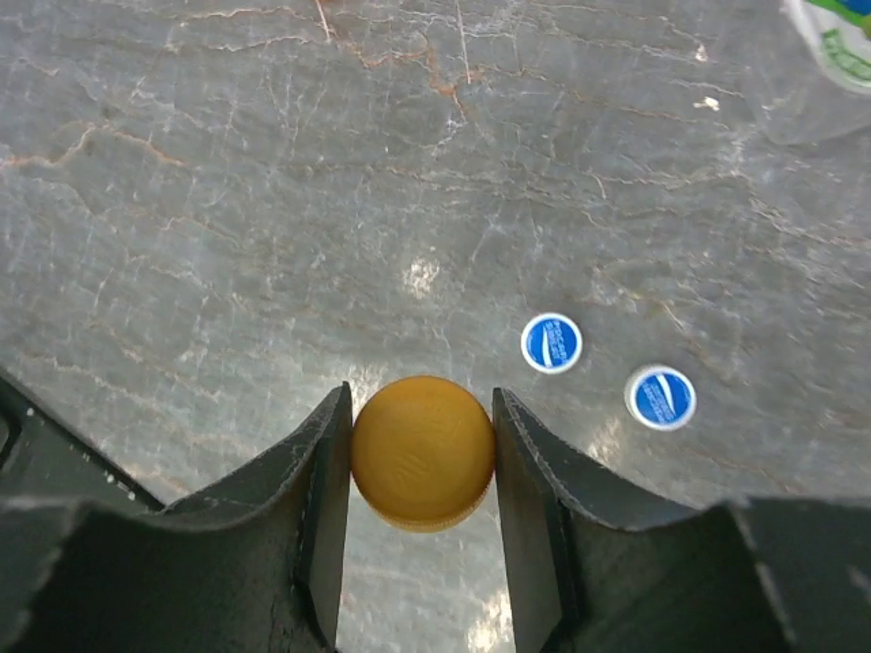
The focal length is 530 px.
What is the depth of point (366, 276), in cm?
29.8
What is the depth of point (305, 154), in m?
0.309
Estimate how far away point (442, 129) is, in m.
0.290
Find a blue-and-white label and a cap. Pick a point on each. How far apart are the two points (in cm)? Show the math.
Blue-and-white label: pixel (663, 395), depth: about 24.7 cm
Cap: pixel (551, 340), depth: about 25.9 cm
Difference across the image: about 5.6 cm
Depth difference = 25.9 - 24.7 = 1.2 cm
Distance = sqrt(difference across the image^2 + depth difference^2) = sqrt(5.6^2 + 1.2^2) = 5.7 cm
